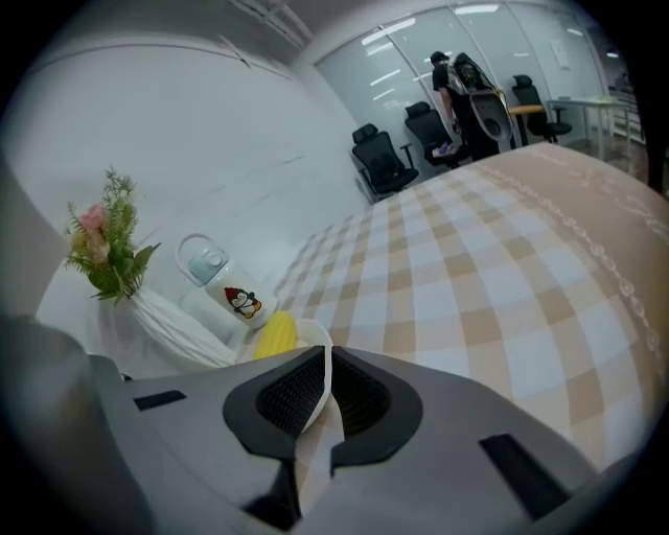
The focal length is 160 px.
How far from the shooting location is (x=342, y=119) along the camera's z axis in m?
1.55

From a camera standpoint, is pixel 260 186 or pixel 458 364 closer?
pixel 458 364

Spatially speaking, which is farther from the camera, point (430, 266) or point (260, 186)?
point (260, 186)

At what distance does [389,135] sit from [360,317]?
87.04 inches

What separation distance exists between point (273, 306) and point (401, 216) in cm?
30.3

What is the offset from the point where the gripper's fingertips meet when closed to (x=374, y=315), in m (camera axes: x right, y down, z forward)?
(0.055, 0.001, 0.061)

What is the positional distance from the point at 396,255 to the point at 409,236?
0.142ft

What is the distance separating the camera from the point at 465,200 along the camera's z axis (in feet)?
0.66

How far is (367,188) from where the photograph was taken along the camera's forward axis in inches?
70.34

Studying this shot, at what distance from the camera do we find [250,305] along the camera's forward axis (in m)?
0.26

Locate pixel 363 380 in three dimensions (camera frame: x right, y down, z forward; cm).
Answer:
(1.7, 6.0, 7.1)

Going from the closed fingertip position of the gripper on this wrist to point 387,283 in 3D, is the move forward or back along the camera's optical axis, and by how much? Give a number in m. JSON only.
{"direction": "forward", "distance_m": 0.082}

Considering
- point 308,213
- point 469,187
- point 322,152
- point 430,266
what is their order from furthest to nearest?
point 322,152, point 308,213, point 469,187, point 430,266

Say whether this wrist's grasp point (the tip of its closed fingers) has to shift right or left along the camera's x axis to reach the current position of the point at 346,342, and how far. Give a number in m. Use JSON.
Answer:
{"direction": "right", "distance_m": 0.024}

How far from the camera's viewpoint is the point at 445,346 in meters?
0.10

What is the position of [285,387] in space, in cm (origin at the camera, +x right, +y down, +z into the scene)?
(-2.3, 6.1, 6.6)

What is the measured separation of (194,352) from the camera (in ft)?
0.60

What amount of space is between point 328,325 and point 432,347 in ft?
0.40

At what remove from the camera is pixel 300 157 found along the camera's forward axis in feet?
2.76

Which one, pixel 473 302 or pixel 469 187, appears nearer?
pixel 473 302

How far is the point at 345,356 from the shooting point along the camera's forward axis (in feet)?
0.29

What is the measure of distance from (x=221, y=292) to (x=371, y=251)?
262 mm

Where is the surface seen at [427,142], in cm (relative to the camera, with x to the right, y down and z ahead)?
(108.4, -140.3, 134.5)

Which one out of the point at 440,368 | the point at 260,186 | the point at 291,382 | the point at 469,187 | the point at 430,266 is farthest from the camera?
the point at 260,186

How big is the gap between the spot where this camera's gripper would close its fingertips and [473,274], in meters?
0.15

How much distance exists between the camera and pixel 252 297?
0.861 ft

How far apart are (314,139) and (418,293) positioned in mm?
1407
